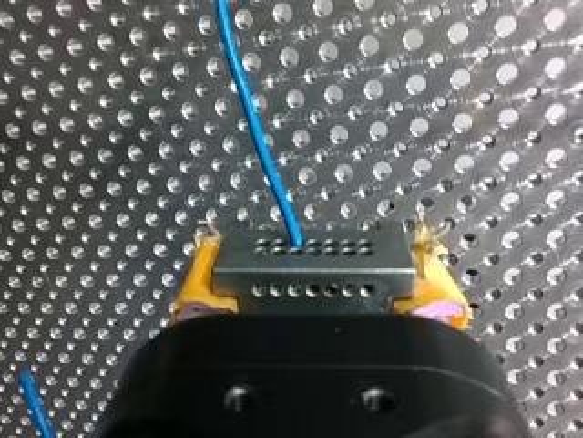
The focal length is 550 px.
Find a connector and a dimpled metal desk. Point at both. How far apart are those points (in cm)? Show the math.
Connector: at (310, 278), depth ≈ 12.3 cm
Dimpled metal desk: at (518, 137), depth ≈ 25.5 cm
Gap in the image plane ≈ 11.0 cm
Depth gap = 25.5 − 12.3 = 13.2 cm
Distance = √(gap in the image plane² + depth gap²) = √(11.0² + 13.2²) = 17.2 cm
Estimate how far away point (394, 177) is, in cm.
27.8
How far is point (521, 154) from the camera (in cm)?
25.8
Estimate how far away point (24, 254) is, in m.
0.366
